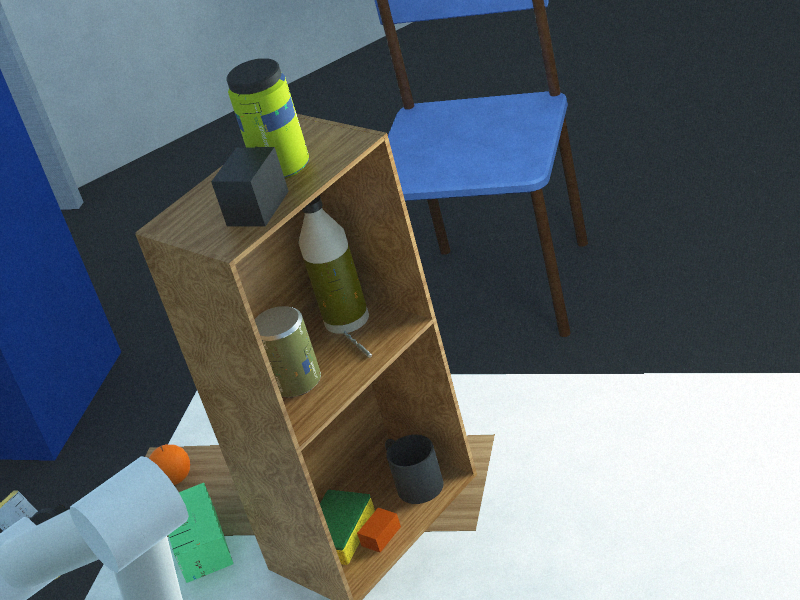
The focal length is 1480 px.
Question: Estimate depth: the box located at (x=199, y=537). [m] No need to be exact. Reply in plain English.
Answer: It's about 2.2 metres away.

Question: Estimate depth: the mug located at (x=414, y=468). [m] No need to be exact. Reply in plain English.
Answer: It's about 2.2 metres away.

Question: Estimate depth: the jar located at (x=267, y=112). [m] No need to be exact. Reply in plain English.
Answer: It's about 1.9 metres away.

